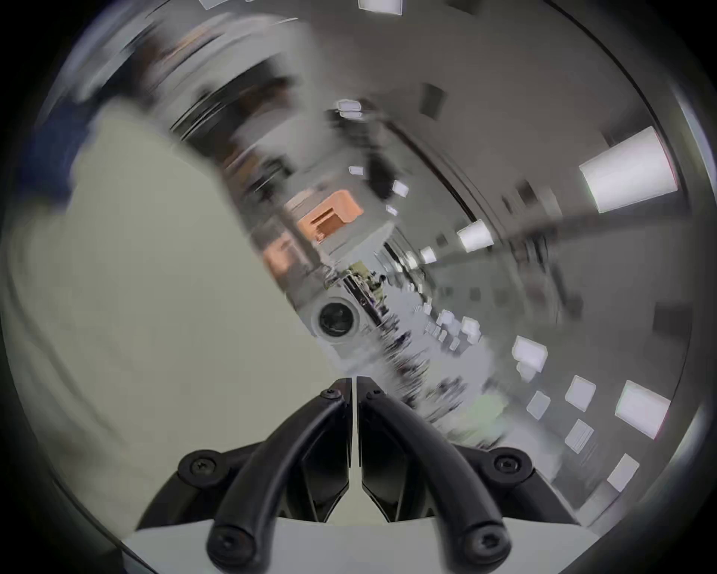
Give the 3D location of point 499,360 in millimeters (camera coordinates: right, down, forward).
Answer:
(5102, 2642, 6328)

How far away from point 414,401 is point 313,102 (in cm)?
779.8

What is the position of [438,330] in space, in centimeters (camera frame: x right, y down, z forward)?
(329.4, 177.4, 826.8)

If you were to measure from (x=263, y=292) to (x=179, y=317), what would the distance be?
0.420 meters

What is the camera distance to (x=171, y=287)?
0.315 m

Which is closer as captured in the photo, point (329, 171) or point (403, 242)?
point (329, 171)

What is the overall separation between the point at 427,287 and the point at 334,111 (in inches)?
274.14

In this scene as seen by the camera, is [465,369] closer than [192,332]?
No

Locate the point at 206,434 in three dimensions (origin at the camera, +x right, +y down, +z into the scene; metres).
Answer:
(-0.226, 0.218, 0.210)

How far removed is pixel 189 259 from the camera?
414mm

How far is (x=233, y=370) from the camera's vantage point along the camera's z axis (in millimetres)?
361

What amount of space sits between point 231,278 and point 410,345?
8350 mm

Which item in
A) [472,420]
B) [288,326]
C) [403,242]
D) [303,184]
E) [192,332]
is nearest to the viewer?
[192,332]

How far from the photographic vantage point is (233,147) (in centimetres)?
401.4

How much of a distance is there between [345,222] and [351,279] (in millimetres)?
4883

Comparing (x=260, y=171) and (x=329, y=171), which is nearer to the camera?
(x=260, y=171)

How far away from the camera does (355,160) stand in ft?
20.346

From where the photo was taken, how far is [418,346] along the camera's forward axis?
26.817 ft

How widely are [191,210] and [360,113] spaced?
6640 mm

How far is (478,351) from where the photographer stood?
6.457 metres

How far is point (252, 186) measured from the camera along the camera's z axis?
16.295ft

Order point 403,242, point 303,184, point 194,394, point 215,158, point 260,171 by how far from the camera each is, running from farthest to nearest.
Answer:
point 403,242
point 303,184
point 260,171
point 215,158
point 194,394

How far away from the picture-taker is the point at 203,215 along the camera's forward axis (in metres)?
0.591
